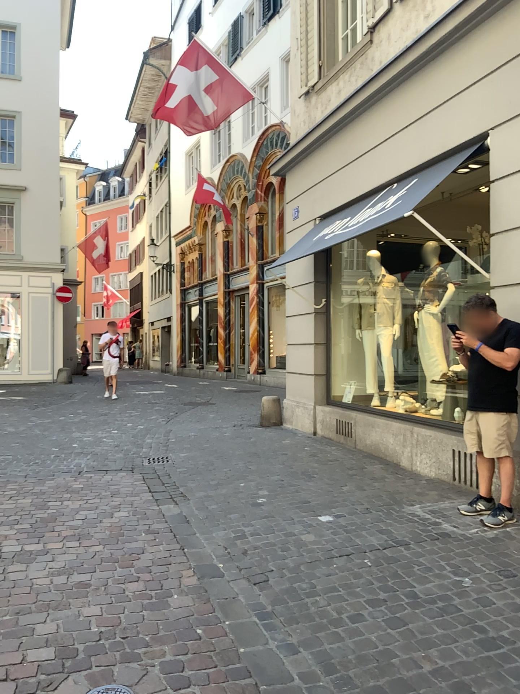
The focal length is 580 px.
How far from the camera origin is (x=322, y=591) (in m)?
2.99

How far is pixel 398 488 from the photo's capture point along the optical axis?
482 centimetres

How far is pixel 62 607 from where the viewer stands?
9.16 feet

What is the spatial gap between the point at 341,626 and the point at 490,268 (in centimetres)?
292

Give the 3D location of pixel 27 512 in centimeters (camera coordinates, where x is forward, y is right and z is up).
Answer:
(430, -173, -123)

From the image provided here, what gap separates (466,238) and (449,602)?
9.11ft

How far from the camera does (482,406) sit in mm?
3902

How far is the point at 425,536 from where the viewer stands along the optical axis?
369cm

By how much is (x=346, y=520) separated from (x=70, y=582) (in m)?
1.89

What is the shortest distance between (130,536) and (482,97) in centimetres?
416

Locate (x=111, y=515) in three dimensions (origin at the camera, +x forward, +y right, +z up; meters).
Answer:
(4.24, -1.09, -1.24)

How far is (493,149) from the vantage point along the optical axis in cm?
440

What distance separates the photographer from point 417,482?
499cm

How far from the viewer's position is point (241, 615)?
2.77 meters

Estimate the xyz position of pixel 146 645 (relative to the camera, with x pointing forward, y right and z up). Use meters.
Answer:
(2.47, -0.49, -1.27)

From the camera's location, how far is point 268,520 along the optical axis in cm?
412

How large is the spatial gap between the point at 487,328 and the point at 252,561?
7.15ft
